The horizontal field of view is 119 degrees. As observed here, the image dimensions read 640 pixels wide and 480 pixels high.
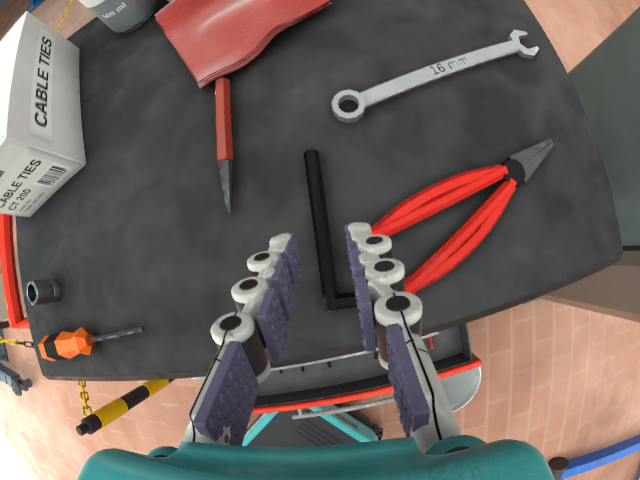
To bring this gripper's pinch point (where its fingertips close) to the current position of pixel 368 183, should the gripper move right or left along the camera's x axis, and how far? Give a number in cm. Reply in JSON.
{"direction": "right", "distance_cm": 3.5}

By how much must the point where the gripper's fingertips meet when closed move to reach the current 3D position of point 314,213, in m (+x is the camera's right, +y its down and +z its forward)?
(-0.005, -0.031, 0.072)

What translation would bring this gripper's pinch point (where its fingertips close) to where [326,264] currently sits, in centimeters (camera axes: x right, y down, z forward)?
(0.4, 0.6, 6.9)

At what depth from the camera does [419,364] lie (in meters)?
0.068

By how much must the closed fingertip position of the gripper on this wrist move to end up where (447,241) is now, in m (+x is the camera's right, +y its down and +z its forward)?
(0.091, -0.011, 0.062)

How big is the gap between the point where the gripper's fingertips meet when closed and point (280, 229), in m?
0.092

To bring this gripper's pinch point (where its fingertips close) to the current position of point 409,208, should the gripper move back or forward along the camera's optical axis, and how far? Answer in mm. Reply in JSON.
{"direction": "forward", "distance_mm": 64}

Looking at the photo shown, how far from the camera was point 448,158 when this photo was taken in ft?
0.728

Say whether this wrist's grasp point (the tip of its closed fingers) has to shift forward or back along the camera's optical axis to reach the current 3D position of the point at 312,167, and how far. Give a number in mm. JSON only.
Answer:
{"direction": "forward", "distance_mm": 73}

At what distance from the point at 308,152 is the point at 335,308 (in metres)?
0.116

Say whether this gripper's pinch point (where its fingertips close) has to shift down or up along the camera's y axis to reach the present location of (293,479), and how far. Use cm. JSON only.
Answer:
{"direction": "down", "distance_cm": 2.3}

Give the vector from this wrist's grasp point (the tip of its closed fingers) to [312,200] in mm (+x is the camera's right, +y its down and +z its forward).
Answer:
(-6, -40, 73)

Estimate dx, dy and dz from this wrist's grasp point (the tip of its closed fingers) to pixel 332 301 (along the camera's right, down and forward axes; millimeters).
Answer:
(8, 32, 68)

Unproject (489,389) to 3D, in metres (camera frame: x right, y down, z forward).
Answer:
(0.774, 0.683, 1.152)

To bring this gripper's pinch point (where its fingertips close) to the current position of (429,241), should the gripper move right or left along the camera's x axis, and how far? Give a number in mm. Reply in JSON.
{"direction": "right", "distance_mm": 81}

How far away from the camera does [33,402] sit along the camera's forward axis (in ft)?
4.770

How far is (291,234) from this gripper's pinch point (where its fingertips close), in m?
0.025

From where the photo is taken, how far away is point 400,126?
0.744 feet
